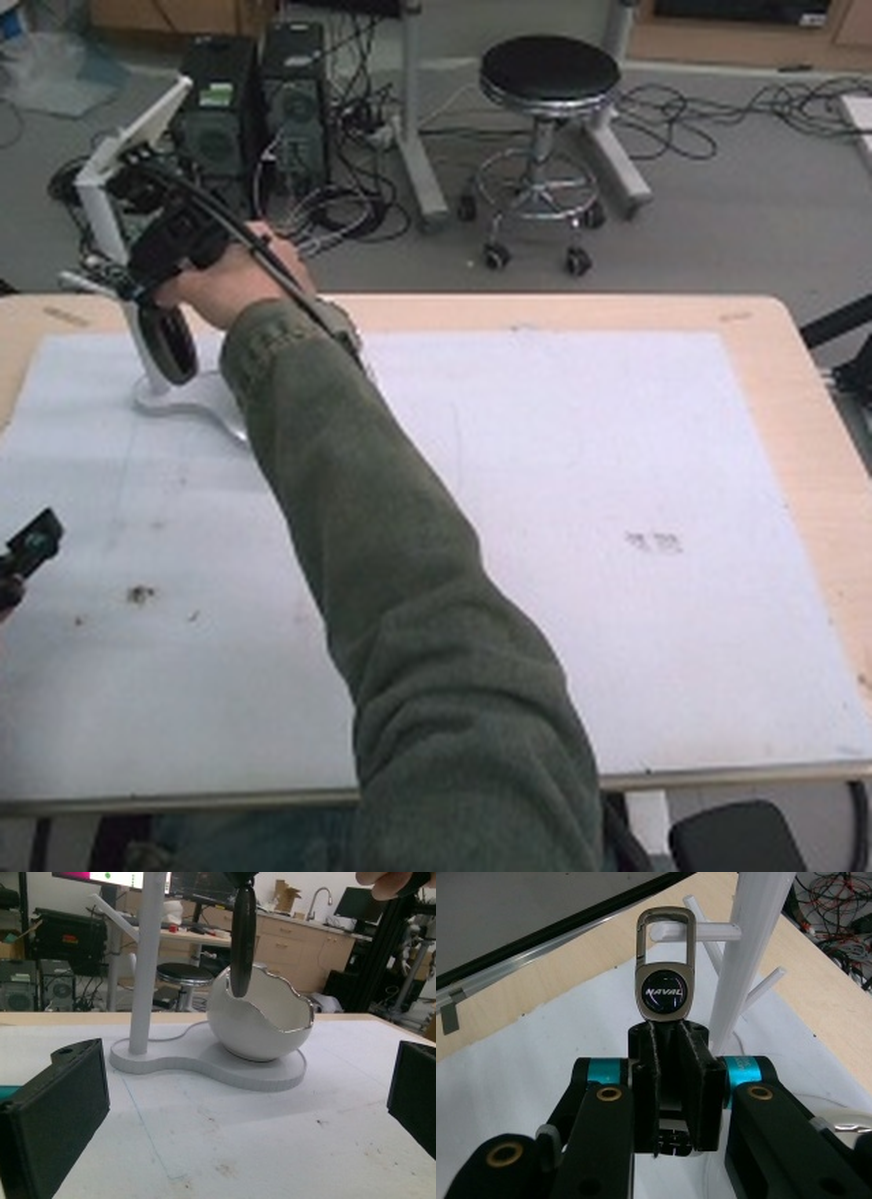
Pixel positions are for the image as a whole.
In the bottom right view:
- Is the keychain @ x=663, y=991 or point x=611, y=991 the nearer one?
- The keychain @ x=663, y=991.
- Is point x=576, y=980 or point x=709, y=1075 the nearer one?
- Point x=709, y=1075.
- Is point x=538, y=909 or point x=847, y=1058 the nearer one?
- Point x=847, y=1058.
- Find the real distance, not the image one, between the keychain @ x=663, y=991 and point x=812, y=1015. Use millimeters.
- 253 mm.
